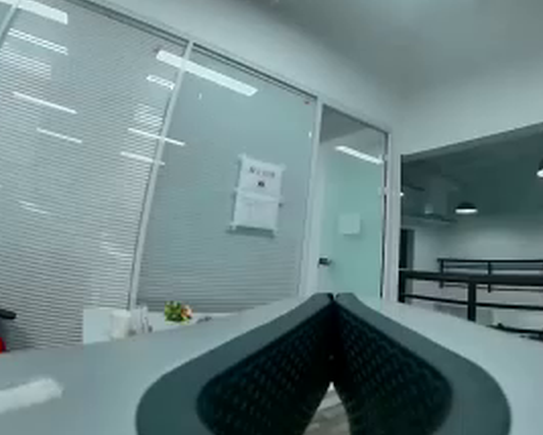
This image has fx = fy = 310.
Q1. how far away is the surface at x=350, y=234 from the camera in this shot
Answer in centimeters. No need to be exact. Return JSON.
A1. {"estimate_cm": 299}

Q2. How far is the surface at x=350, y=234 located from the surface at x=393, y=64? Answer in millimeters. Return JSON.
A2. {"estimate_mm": 1832}

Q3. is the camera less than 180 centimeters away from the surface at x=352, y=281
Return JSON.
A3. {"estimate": false}

